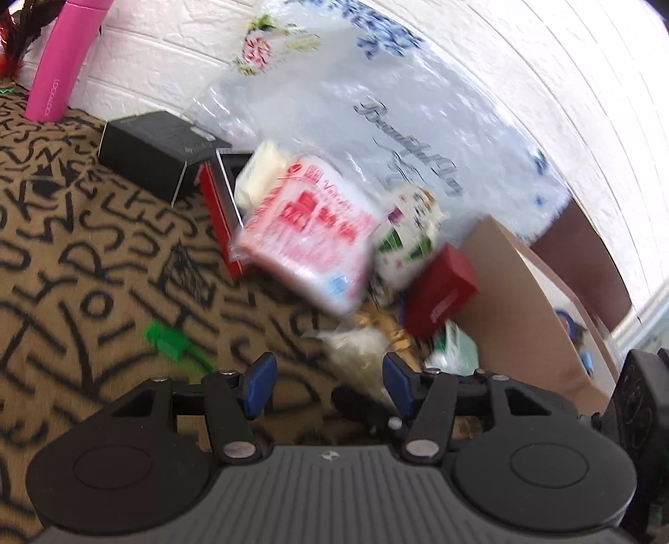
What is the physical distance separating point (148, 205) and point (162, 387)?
0.626 ft

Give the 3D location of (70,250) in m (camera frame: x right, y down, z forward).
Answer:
(-0.164, -0.021, 0.145)

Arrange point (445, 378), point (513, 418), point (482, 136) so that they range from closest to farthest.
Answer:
point (513, 418) → point (445, 378) → point (482, 136)

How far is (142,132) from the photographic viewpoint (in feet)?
0.70

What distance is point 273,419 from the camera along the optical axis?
16.0cm

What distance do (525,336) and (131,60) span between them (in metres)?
0.54

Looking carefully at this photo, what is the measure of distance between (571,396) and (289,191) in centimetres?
27.2

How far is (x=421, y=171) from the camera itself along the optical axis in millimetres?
346

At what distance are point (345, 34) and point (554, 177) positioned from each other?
0.33 metres

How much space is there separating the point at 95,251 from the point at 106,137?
0.416ft

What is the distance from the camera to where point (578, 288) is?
0.46 meters

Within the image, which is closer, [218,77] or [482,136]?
[218,77]

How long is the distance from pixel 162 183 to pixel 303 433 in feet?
0.72

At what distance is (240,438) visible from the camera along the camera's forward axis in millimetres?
63

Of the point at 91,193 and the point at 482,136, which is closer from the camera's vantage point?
the point at 91,193

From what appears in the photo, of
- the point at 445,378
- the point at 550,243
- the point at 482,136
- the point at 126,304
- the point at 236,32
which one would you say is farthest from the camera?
the point at 550,243

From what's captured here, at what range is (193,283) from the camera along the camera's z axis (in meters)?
0.19

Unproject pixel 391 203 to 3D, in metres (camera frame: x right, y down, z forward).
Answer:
(0.060, -0.077, 0.290)

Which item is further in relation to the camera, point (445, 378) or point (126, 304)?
point (126, 304)

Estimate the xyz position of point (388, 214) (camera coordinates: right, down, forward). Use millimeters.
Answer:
(54, -63, 279)

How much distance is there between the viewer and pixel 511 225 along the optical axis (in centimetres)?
38.2

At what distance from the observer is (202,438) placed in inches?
5.13

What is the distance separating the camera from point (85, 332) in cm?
12.5
